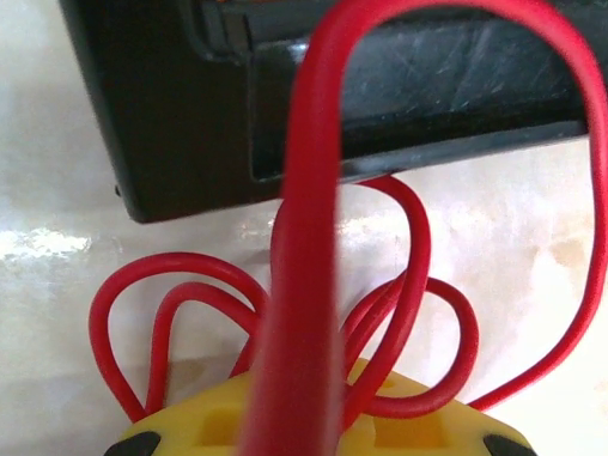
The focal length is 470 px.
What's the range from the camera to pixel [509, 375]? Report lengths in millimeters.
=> Approximately 110 mm
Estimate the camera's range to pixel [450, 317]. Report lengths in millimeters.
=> Approximately 105 mm
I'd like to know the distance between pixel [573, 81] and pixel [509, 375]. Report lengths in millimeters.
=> Approximately 72 mm
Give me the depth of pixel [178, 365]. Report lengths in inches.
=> Approximately 3.5 in
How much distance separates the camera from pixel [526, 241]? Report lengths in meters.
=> Approximately 0.110 m
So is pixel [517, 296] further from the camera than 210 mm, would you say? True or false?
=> False
